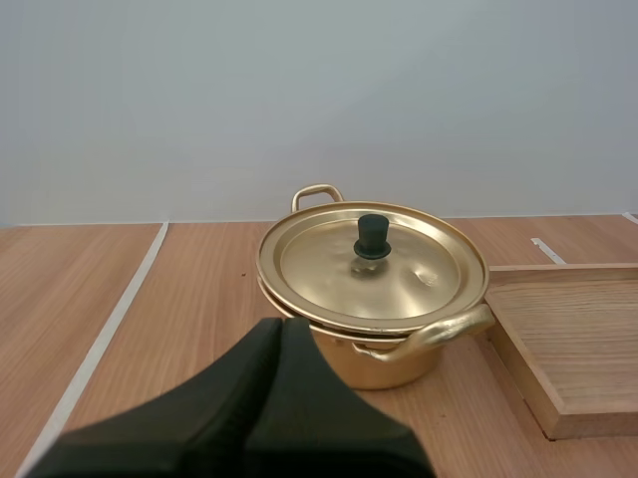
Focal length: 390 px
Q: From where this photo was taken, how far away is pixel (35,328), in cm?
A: Approximately 32.3 centimeters
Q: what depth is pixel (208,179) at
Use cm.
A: Approximately 46.3 centimeters
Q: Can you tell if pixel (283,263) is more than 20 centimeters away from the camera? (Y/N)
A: Y
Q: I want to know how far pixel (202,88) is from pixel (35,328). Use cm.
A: Approximately 27.5 centimeters
